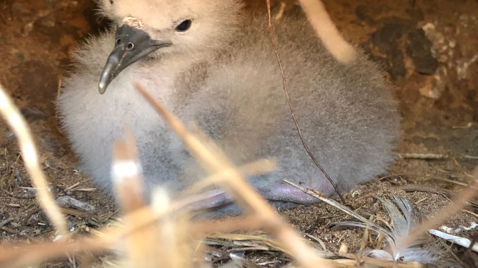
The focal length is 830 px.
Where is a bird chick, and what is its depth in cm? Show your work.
Location: (217, 78)
Edges: (100, 11), (393, 159)
Apparent size = sqrt((393 - 100)^2 + (159 - 11)^2) = 328 px
Physical size ≈ 15.5 cm
Distance = focal length * physical size / apparent size = 830 * 15.5 / 328 = 39.2 cm
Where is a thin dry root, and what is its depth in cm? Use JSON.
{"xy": [250, 199], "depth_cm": 26.4}
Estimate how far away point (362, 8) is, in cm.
49.8
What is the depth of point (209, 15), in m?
0.402
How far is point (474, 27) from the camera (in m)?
0.495
